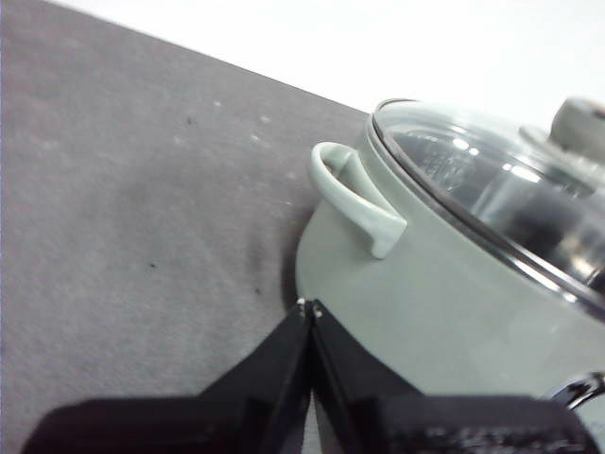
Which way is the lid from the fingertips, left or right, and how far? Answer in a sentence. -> That's 167 mm right.
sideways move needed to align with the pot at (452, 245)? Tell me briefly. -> Roughly 63 mm right.
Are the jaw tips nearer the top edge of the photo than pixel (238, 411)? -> Yes.
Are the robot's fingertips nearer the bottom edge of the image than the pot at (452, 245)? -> Yes.
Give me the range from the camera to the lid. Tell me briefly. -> 339 mm from the camera.
